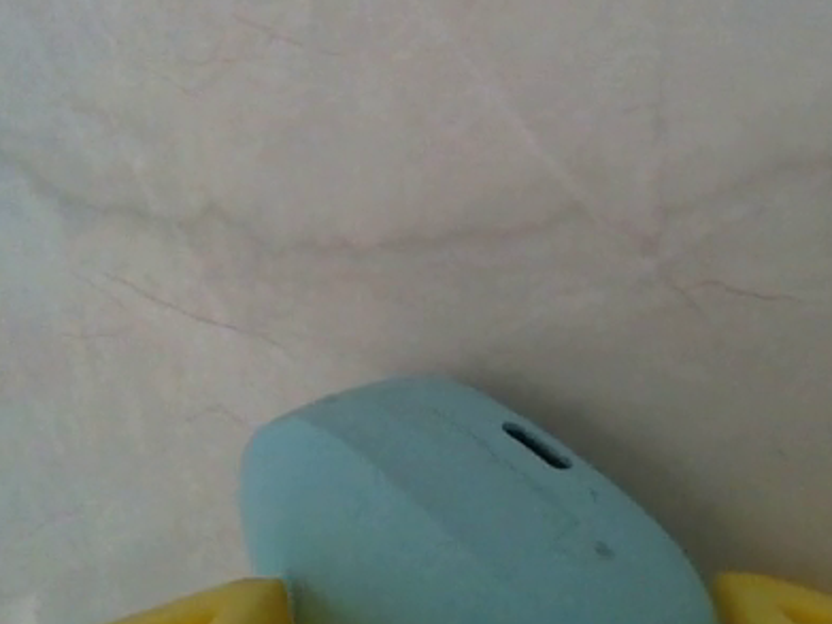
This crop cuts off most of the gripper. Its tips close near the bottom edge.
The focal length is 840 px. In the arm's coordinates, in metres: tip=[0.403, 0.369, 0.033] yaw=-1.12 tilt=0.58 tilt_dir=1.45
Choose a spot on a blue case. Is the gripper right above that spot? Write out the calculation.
Blue case: pixel (479, 603)
Going straight down, the gripper lands at: (495, 620)
Offset right in the image ≈ 0.006 m
Offset up in the image ≈ 0.009 m
Image right, in the arm's axes = (cos(yaw), sin(yaw)) = (cos(-1.12), sin(-1.12)) = (0.436, -0.900)
Image up, in the arm's axes = (-sin(yaw), cos(yaw)) = (0.900, 0.436)
Move = offset right · image right + offset up · image up = 0.006 · (0.436, -0.900) + 0.009 · (0.900, 0.436) = (0.011, -0.001) m
Goal = tip + move = (0.403, 0.369) + (0.011, -0.001) = (0.414, 0.368) m
Distance to move = √(0.011² + (-0.001)²) = 0.011 m
Lined up (within 0.02 m)? 0.011 < 0.02, so yes
